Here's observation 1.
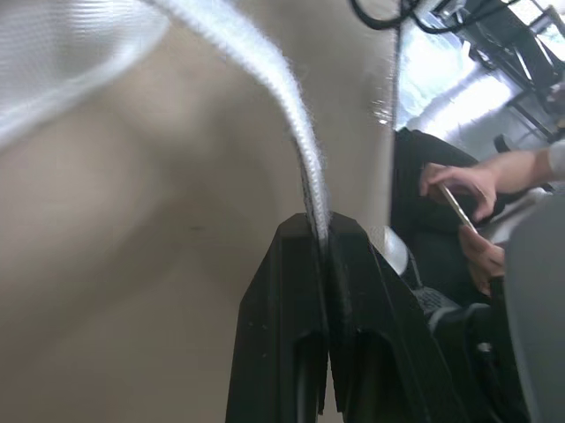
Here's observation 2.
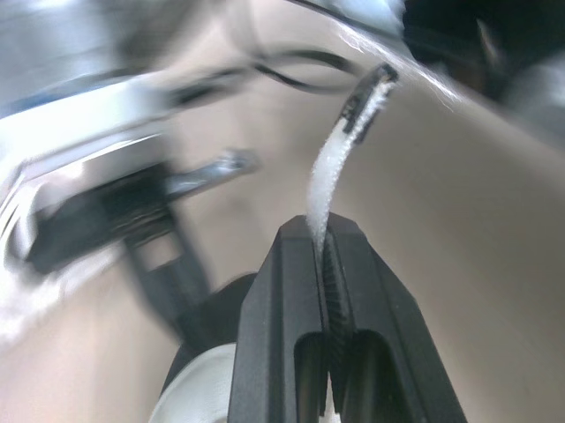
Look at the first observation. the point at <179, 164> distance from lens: 120 mm
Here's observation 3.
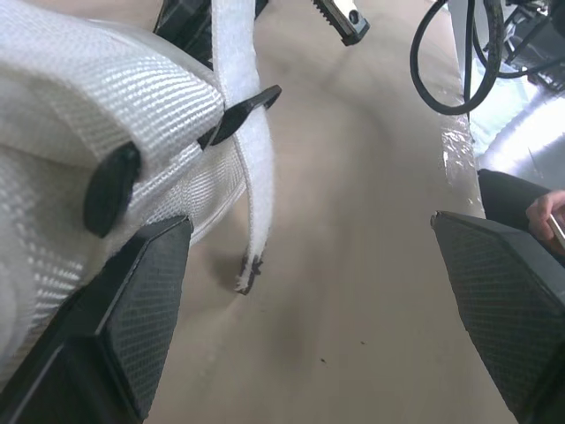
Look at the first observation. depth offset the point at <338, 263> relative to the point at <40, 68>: -24 mm
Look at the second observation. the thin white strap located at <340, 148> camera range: 76 mm
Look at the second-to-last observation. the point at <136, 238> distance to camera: 149 mm
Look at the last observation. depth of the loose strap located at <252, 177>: 94 mm
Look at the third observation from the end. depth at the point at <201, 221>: 112 mm
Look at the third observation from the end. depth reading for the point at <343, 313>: 62 mm
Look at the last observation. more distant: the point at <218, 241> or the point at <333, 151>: the point at <333, 151>
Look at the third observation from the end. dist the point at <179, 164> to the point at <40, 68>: 46 mm
